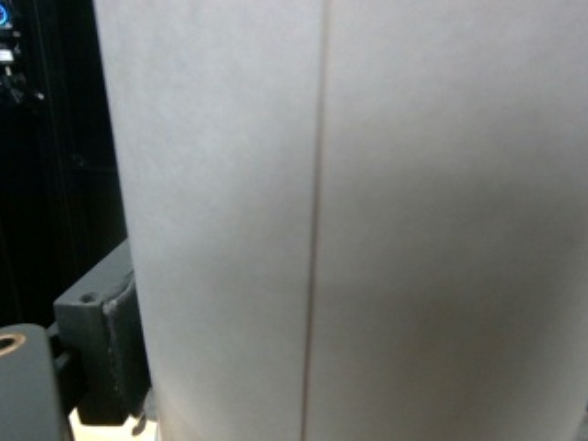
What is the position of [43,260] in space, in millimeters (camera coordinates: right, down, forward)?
(-815, 129, 1335)

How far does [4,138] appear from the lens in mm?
1180

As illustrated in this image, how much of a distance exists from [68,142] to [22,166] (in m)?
0.146

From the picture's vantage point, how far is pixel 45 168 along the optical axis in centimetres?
128.0

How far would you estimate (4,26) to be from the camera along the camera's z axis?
1.112 metres

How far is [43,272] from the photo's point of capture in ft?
4.397

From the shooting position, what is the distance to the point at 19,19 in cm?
113.8

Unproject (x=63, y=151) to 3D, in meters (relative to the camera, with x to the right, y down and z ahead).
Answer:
(-0.718, -0.215, 1.277)

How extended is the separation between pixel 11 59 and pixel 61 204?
433 mm

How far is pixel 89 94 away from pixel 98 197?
0.337m

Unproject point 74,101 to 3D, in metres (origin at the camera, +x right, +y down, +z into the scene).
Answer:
(-0.691, -0.374, 1.287)

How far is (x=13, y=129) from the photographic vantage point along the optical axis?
1198mm

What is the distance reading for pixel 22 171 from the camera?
4.077 ft

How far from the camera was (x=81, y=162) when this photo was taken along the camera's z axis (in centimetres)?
135.5

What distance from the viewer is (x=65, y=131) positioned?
127.3 cm
